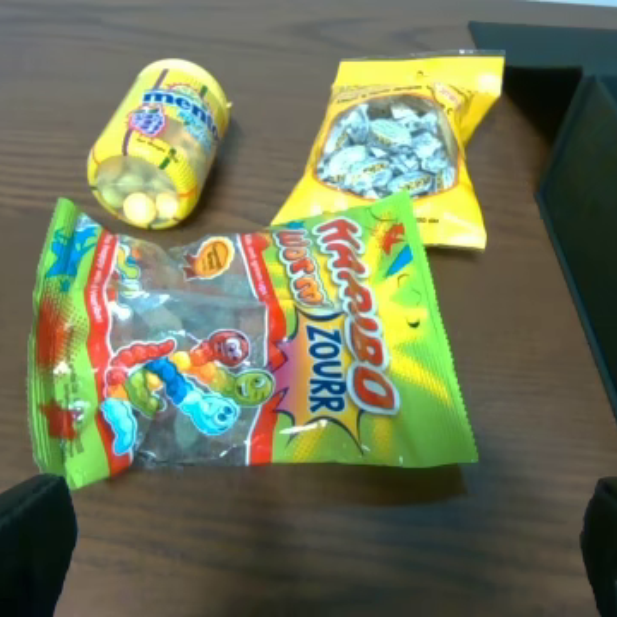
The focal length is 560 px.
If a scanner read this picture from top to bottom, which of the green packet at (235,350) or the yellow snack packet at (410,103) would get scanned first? the yellow snack packet
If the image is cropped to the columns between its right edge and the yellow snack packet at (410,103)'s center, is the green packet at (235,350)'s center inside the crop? no
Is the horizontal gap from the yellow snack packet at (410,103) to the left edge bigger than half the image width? yes
